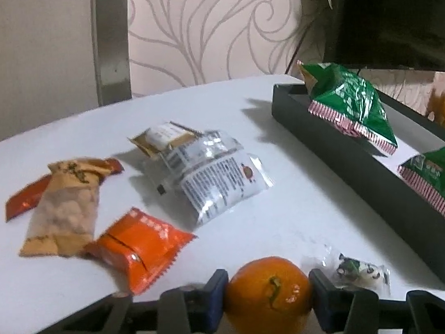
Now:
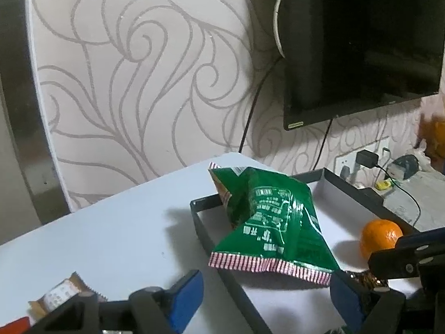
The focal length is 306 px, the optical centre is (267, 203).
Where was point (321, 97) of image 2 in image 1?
[356, 48]
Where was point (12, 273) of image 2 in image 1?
[85, 134]
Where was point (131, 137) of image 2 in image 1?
[192, 50]
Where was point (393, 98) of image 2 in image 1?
[413, 65]
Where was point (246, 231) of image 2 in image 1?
[336, 92]
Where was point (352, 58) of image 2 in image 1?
[384, 21]
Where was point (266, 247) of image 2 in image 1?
[348, 109]
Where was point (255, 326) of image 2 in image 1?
[343, 162]
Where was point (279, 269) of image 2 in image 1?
[356, 128]
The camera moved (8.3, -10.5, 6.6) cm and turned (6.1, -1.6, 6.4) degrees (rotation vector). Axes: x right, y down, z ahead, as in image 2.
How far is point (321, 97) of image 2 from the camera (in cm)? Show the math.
In image 1: (356, 48)
Lens distortion: too large to triangulate
Depth by eye ≈ 65.2 cm
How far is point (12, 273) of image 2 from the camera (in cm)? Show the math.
In image 1: (85, 134)
Lens distortion: too large to triangulate
Depth by eye ≈ 25.4 cm
